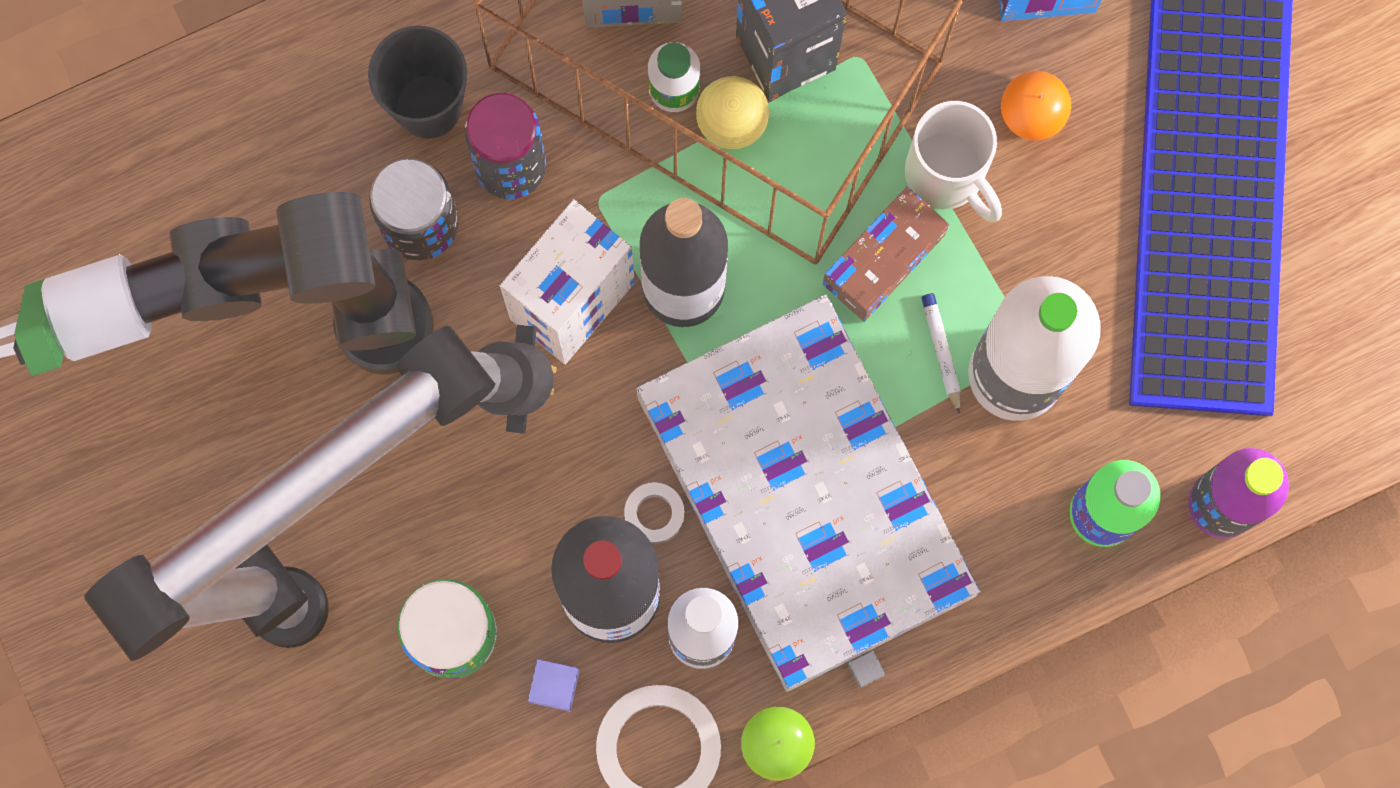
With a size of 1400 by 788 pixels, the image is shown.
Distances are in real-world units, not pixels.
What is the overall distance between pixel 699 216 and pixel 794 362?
269 mm

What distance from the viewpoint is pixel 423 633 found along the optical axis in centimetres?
258.3

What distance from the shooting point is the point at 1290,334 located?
273.0 centimetres

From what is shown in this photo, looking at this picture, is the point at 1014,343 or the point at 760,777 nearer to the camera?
the point at 1014,343

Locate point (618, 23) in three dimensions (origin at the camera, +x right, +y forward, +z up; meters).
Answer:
(-0.075, 2.762, 0.343)

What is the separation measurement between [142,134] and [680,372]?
1.810 ft

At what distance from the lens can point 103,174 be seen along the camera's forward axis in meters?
2.747

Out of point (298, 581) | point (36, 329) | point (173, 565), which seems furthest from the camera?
point (298, 581)

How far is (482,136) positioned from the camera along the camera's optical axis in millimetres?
2602

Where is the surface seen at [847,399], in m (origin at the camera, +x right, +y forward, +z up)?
(0.131, 2.657, -0.005)

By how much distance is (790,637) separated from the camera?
262.4 cm

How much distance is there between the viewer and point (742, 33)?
8.929ft

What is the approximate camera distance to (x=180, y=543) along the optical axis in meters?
2.222

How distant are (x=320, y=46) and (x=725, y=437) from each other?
53.3 cm

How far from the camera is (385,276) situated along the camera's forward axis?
2515mm

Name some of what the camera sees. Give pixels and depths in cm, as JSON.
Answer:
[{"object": "keyboard", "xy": [1211, 206], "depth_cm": 273.1}, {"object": "bottle", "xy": [1033, 348], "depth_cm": 245.9}]

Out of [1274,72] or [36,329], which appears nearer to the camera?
[36,329]

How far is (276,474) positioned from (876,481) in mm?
616
